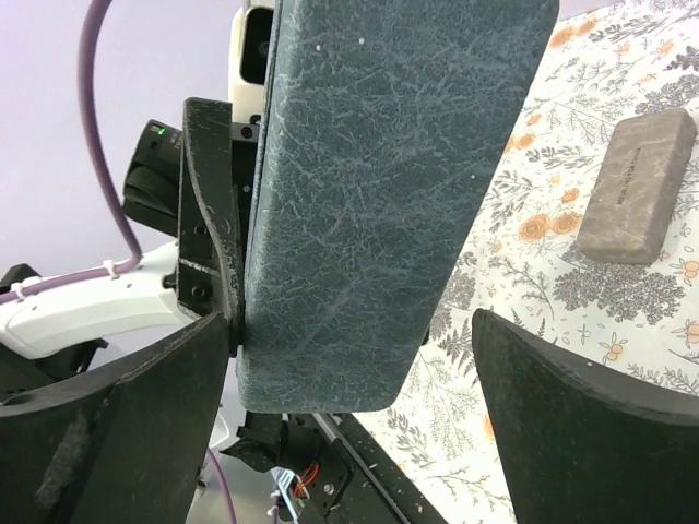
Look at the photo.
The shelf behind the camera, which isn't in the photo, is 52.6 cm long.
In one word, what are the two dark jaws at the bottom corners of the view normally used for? Gripping
Figure out the length of the tan oblong case at [639, 186]. [cm] 16.3 centimetres
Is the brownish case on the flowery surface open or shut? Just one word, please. Shut
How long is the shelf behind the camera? The shelf is 52.6 cm long.
What's the depth to the tan oblong case at [639, 186]? [cm] 40.9 centimetres
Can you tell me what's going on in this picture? A dark blue-grey box with a creased leathery look is held up by a robot arm over a floral-patterned surface, where a brownish case is lying.
